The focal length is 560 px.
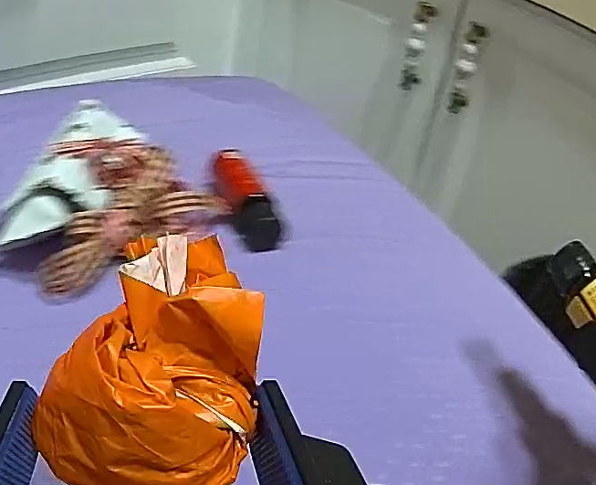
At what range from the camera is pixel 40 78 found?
715 millimetres

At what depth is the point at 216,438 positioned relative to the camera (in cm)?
9.3

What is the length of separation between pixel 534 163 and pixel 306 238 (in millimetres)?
442

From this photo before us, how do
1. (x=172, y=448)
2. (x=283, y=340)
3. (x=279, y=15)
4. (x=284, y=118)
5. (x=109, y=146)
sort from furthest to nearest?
(x=279, y=15), (x=284, y=118), (x=109, y=146), (x=283, y=340), (x=172, y=448)

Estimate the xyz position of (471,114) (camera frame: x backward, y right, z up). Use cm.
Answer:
(-67.0, 22.1, 15.5)

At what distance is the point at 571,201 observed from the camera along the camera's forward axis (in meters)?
0.606

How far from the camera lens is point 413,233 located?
0.330 metres

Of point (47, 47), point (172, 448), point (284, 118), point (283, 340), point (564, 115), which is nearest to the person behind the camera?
point (172, 448)

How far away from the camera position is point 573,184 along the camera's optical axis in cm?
59.7

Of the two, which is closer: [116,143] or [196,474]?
[196,474]

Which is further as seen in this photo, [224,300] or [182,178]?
[182,178]

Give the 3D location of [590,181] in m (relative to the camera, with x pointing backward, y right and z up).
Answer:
(-0.579, 0.339, 0.069)

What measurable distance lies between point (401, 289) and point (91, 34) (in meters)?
0.651

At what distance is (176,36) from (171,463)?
85.5 centimetres

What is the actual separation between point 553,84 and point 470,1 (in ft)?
0.450

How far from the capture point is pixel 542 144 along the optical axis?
2.006 feet

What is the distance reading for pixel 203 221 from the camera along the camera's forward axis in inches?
11.24

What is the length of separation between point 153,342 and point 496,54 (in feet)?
2.062

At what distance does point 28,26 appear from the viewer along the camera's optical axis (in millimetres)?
657

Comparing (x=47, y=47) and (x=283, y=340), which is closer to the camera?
(x=283, y=340)

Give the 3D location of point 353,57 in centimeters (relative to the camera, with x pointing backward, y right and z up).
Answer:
(-76.8, 8.7, 25.6)

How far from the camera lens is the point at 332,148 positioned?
394mm

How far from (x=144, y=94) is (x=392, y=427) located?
304 millimetres
